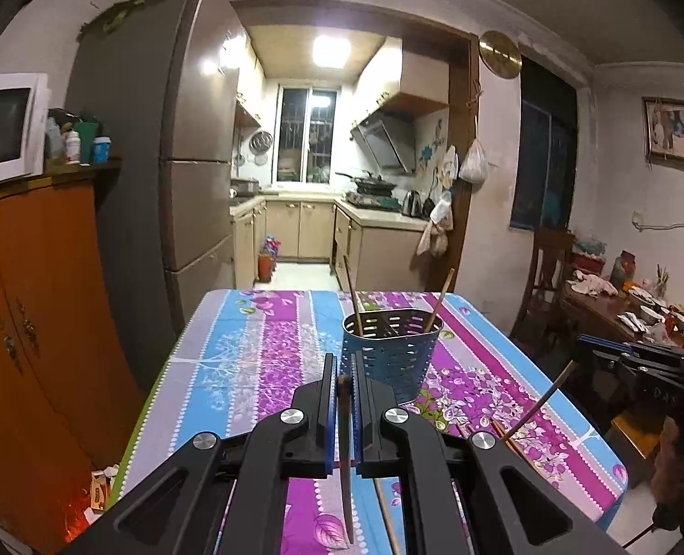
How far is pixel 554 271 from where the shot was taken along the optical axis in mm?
1736

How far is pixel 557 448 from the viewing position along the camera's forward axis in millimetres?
303

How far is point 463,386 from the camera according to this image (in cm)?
47.1

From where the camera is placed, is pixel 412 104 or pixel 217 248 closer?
pixel 217 248

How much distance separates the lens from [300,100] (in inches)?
124.54

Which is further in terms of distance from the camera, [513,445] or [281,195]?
[281,195]

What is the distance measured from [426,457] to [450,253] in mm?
1802

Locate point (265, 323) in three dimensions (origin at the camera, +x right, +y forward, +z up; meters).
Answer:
(-0.175, 0.632, -0.104)

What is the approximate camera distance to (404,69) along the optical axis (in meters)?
1.462

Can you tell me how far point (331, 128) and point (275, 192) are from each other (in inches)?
46.06

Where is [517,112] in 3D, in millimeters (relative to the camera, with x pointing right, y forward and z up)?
(1146, 1367, 1094)

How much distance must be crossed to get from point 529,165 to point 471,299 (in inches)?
41.67

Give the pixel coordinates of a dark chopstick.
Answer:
(345, 456)

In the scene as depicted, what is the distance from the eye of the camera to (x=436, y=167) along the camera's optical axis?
6.238ft

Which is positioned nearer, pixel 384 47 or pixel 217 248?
pixel 217 248

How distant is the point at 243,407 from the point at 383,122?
236.7 centimetres

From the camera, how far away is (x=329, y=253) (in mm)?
3414

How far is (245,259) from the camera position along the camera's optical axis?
210.8cm
